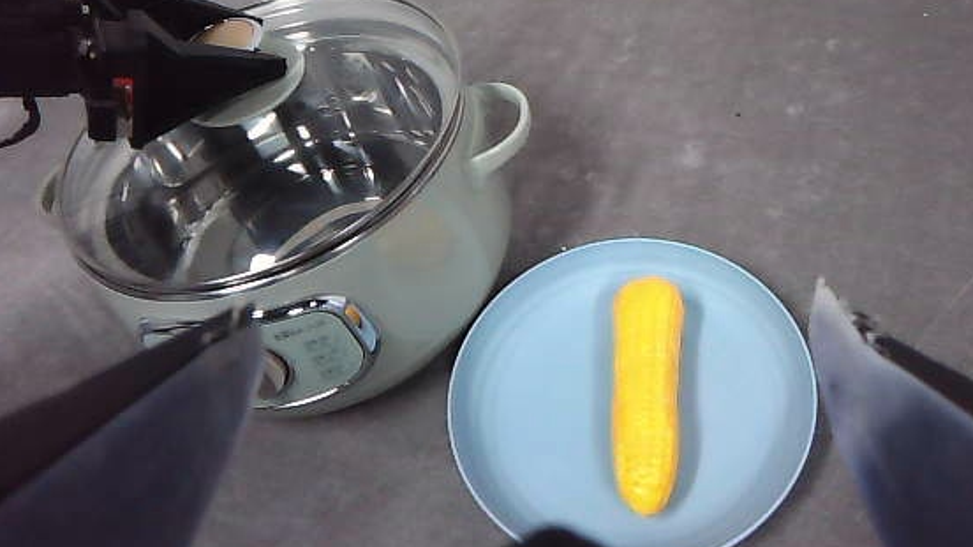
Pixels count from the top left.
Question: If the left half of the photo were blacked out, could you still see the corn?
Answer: yes

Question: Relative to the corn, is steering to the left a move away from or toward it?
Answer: away from

